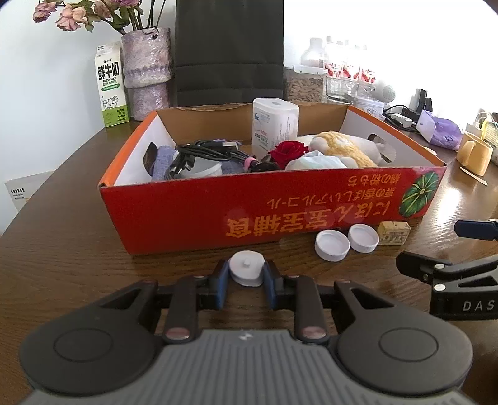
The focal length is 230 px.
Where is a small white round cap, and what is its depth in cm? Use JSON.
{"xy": [246, 270], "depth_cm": 15.1}
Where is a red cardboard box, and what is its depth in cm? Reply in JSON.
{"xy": [218, 212], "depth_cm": 16.3}
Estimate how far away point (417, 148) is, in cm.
22.2
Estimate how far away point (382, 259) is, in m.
0.178
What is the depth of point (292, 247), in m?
0.193
